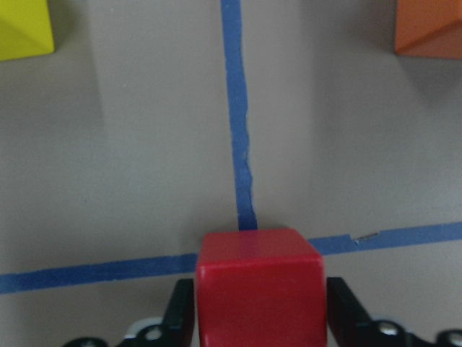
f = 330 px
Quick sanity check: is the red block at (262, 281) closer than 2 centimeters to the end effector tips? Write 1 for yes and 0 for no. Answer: 0
